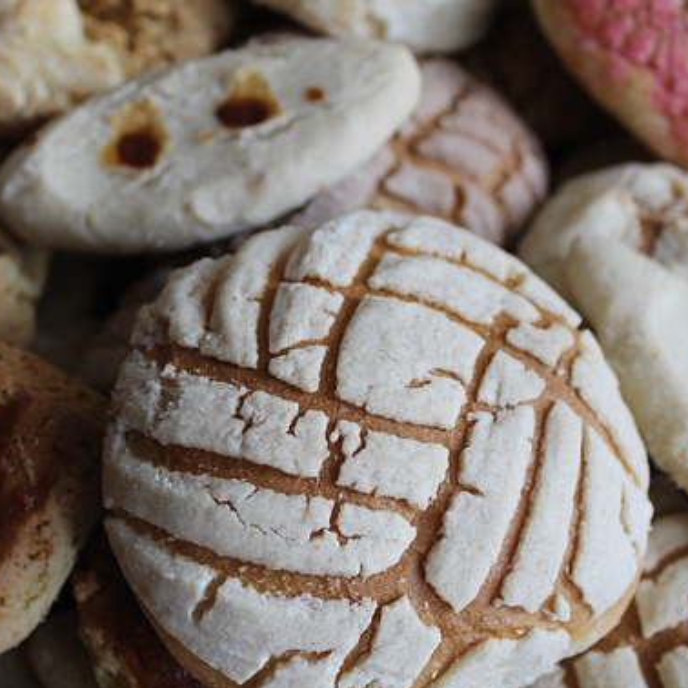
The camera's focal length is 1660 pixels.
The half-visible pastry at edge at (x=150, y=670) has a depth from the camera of 296 mm.
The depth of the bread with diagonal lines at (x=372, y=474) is 270 mm.
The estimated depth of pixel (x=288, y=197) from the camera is 320 mm.
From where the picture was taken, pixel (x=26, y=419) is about 294 mm away.
